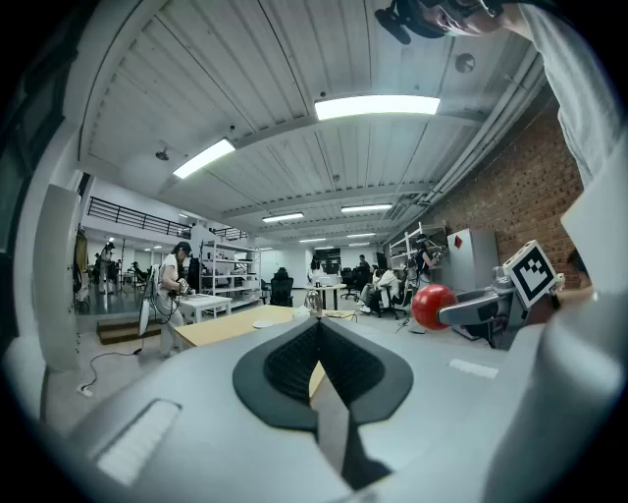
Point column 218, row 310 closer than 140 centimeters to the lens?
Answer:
no
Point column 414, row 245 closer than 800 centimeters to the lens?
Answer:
yes
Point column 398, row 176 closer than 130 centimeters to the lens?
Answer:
no
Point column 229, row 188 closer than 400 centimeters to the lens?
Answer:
yes
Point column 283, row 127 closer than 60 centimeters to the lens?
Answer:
no
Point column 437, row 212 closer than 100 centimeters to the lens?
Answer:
no
